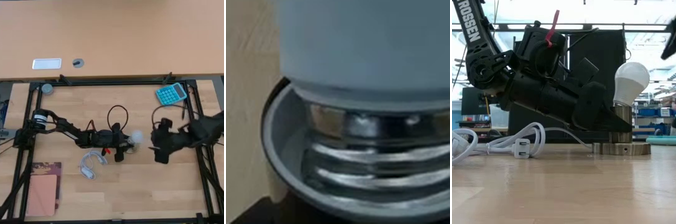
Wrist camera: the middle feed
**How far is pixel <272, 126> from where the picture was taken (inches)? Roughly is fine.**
3 in

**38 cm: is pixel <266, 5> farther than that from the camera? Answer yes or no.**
No

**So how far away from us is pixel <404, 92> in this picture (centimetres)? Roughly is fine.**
7 cm

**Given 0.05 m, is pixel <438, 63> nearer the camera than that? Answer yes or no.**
No

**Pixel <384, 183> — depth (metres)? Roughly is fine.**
0.07 m

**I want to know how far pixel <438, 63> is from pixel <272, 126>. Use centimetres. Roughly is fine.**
3 cm

